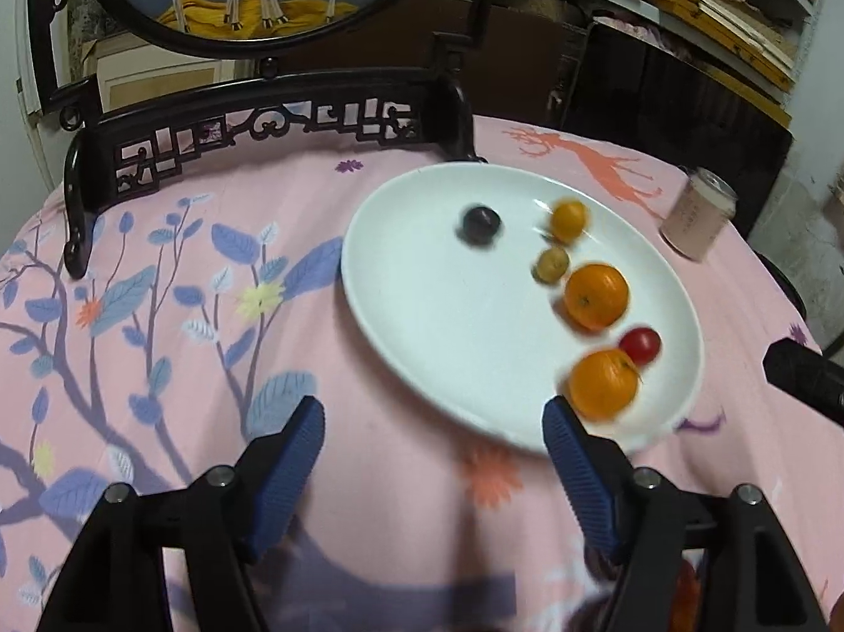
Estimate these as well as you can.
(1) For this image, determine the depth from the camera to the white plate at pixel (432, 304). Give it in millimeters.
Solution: about 240 millimeters
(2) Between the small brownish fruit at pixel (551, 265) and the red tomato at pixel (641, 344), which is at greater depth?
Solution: the small brownish fruit
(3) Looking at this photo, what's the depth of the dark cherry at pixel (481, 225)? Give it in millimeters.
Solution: about 271 millimeters
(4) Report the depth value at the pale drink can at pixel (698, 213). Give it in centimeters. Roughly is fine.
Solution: about 33 centimeters
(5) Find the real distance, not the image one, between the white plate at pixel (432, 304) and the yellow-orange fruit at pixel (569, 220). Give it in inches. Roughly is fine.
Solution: about 5 inches
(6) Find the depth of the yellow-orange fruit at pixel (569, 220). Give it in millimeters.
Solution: about 291 millimeters
